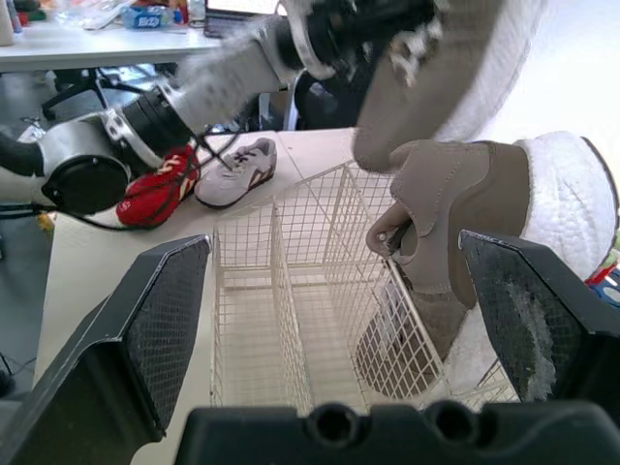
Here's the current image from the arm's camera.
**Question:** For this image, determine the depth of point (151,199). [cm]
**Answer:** Close to 53.5 centimetres.

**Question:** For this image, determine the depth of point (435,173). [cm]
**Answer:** Close to 20.5 centimetres.

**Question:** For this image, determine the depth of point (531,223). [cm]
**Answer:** Close to 17.0 centimetres.

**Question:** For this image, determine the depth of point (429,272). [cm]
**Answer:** Close to 22.4 centimetres.

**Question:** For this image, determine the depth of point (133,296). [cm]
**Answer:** Close to 6.7 centimetres.

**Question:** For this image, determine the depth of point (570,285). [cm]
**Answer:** Close to 6.7 centimetres.

